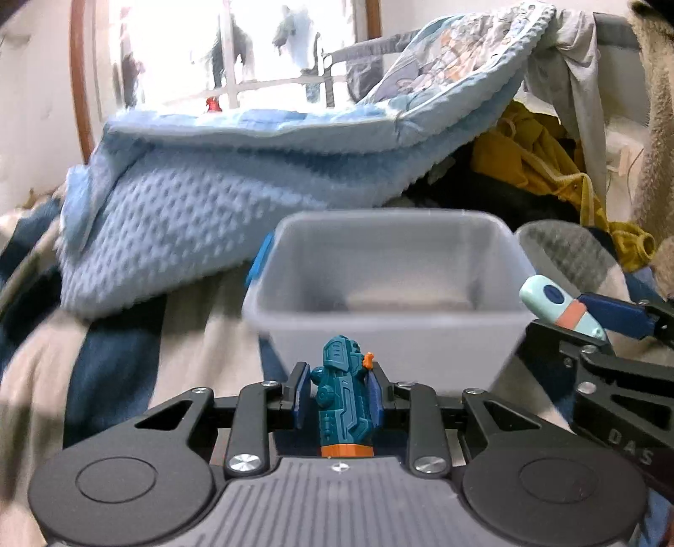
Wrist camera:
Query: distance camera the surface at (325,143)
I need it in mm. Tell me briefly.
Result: Maybe 407 millimeters.
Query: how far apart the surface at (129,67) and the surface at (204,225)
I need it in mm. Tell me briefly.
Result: Just about 2743 millimeters.
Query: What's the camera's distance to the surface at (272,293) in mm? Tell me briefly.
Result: Roughly 315 millimeters.
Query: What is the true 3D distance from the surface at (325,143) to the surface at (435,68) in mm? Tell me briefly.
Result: Around 486 millimeters, point to point.
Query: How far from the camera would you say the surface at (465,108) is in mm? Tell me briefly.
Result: It's about 396 millimeters away.
